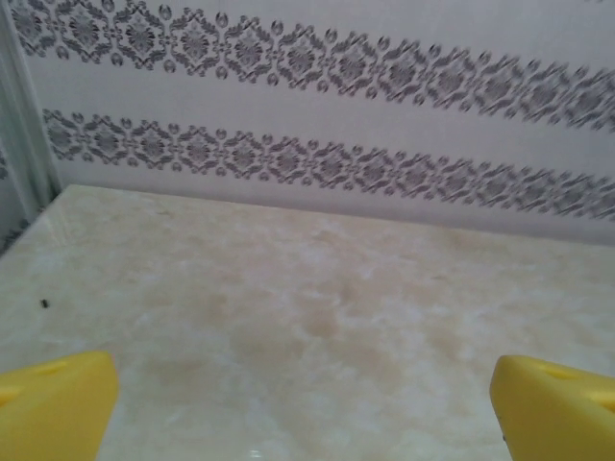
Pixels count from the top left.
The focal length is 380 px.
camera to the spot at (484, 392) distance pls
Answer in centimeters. 35.4
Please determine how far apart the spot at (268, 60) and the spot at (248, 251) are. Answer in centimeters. 22.0
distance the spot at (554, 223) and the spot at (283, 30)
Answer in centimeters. 47.9
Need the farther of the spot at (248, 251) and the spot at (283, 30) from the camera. spot at (248, 251)
